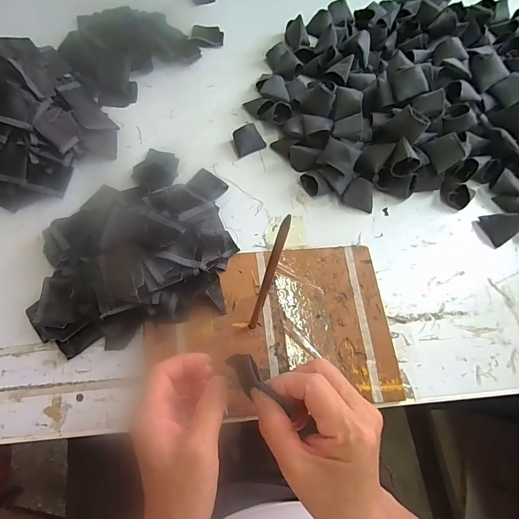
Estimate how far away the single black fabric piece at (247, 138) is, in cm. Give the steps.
Opposite edges: (235, 151), (263, 140)
True size ≈ 4.4 cm
Size in the image = √((263 − 235)² + (151 − 140)²) = 30 px
Focal length ≈ 340 px
Distance from the camera = focal length × true size / size in the image = 340 × 4.4 / 30 = 49.9 cm
